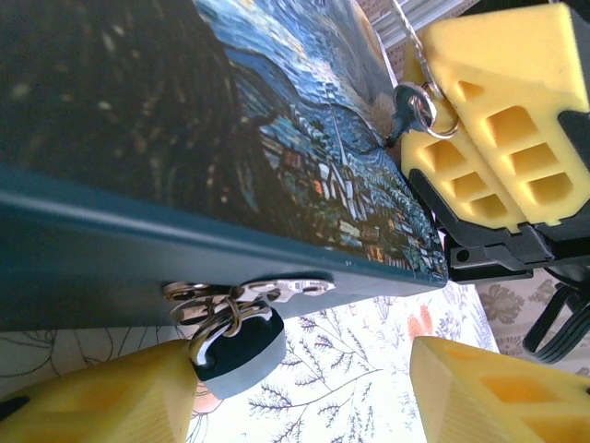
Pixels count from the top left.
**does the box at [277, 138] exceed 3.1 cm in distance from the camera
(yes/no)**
yes

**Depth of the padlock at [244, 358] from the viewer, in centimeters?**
7.9 cm

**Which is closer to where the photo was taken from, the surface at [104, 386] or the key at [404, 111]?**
the surface at [104, 386]

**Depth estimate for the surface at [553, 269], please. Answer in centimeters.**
14.5 cm

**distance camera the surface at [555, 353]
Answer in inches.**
7.7 in

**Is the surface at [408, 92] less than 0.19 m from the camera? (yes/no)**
yes

